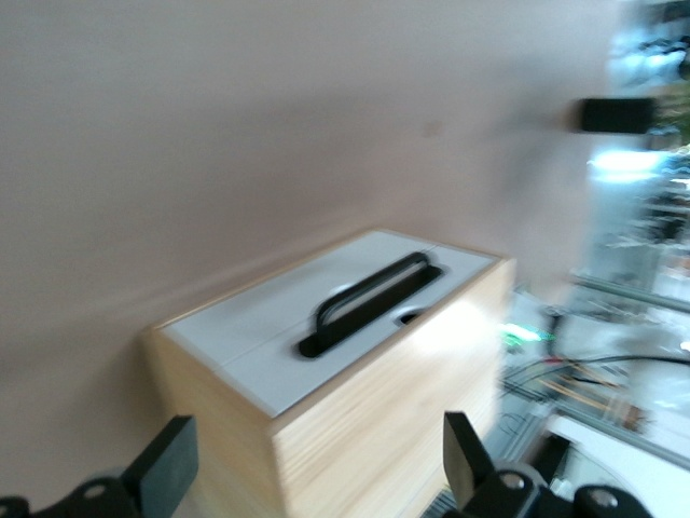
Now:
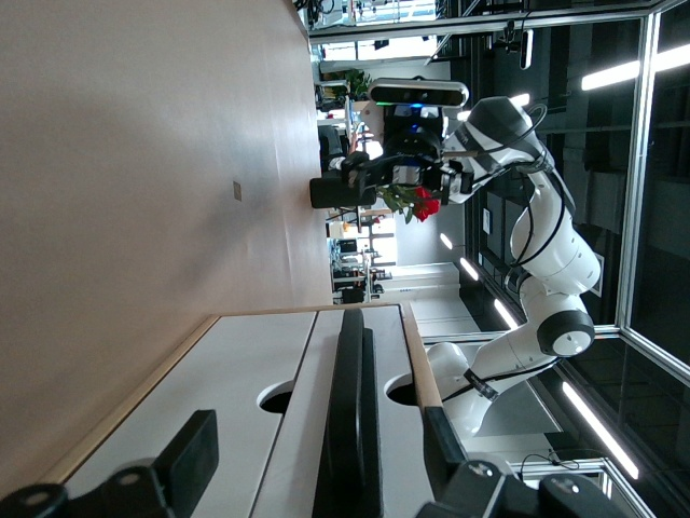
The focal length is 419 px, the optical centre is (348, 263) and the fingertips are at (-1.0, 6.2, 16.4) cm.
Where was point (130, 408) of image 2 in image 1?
[281, 271]
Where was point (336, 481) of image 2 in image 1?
[311, 336]
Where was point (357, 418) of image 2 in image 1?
[340, 311]
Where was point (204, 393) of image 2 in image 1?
[316, 276]
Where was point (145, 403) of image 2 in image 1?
[290, 271]
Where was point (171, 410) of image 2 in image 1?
[296, 279]
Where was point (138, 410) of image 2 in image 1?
[284, 274]
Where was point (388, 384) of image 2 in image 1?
[406, 309]
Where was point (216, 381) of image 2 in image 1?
[327, 271]
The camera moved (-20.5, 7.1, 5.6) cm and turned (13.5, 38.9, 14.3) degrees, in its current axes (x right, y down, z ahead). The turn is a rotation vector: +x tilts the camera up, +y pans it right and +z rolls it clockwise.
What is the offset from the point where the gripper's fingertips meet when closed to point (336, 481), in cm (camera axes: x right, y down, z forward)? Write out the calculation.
Match in image 1: (311, 336)
Lens distortion: small
Without the rotation = (311, 336) rotated by (-13.5, -38.9, -14.3) degrees = (-26, 556)
Shift in x = -26 - 336 = -362 px
Pixels from centre = -26 - 348 = -374 px
Depth = (focal length × move right - pixels from centre × move ahead) / shift = (419 × (-20.5) - (-374) × 5.6) / (-362) = (-8589.5 - (-2094.4)) / (-362) = -6495.1 / (-362) = 17.9 cm
Right of the camera = (x - centre x) × depth / focal length = (336 - 348) × 17.9 / 419 = -0.5 cm
Down from the camera = (y - centre y) × depth / focal length = (481 - 263) × 17.9 / 419 = 9.3 cm
From the fingertips = (right, down, depth) - fingertips = (-0.5, 9.3, 17.9) - (-1.0, 6.2, 16.4) = (0.5, 3.1, 1.5) cm
If I closed now, would that point be between the fingertips? no
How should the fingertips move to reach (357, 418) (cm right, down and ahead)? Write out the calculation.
Match in image 1: (340, 311)
Lens distortion: small
Without the rotation = (340, 311) rotated by (-13.5, -38.9, -14.3) degrees = (21, 497)
Shift in x = 21 - 357 = -336 px
Pixels from centre = 21 - 348 = -327 px
Depth = (focal length × move right - pixels from centre × move ahead) / shift = (419 × (-20.5) - (-327) × 5.6) / (-336) = (-8589.5 - (-1831.2)) / (-336) = -6758.3 / (-336) = 20.1 cm
Right of the camera = (x - centre x) × depth / focal length = (357 - 348) × 20.1 / 419 = 0.4 cm
Down from the camera = (y - centre y) × depth / focal length = (418 - 263) × 20.1 / 419 = 7.4 cm
From the fingertips = (right, down, depth) - fingertips = (0.4, 7.4, 20.1) - (-1.0, 6.2, 16.4) = (1.4, 1.2, 3.7) cm
If I closed now, would that point be between the fingertips? no
